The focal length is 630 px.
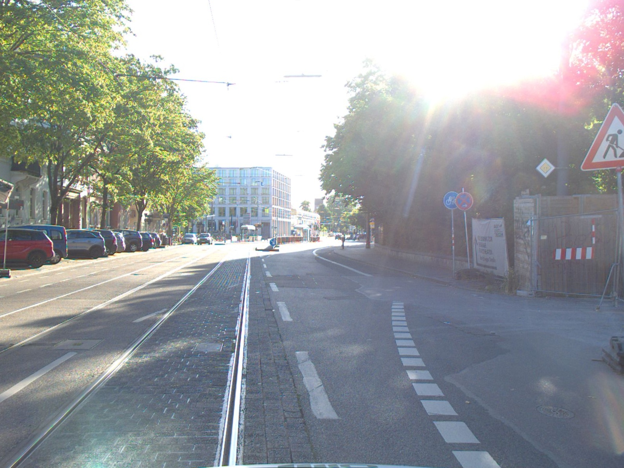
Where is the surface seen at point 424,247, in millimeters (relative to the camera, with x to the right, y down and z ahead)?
(6433, 734, 36078)

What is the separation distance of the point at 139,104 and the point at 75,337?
2662 centimetres

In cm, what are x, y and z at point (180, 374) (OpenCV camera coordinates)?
(-143, 146, 682)

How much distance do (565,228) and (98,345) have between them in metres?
12.7

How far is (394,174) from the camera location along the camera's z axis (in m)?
32.8

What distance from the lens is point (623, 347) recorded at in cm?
715

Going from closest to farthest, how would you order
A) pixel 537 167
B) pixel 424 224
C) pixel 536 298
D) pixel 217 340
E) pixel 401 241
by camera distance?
1. pixel 217 340
2. pixel 536 298
3. pixel 537 167
4. pixel 424 224
5. pixel 401 241

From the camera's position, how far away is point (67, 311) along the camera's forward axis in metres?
12.0

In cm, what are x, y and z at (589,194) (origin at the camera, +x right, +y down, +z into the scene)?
(819, -111, 1884)

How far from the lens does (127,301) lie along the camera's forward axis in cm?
1380

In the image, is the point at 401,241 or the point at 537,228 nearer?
the point at 537,228

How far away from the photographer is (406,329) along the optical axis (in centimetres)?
1024

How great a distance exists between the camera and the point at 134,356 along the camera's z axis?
25.4 ft

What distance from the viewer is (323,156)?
5107cm

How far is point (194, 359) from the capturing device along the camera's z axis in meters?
7.56

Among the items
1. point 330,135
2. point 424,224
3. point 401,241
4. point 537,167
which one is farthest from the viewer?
point 330,135

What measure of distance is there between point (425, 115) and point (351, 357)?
22.1m

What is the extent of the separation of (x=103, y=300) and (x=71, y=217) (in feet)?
139

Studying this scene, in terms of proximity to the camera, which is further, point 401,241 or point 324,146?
point 324,146

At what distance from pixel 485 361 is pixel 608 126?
305cm

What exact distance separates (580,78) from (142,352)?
15405mm

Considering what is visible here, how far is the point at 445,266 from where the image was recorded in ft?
93.8

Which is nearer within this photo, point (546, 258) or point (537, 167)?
point (546, 258)
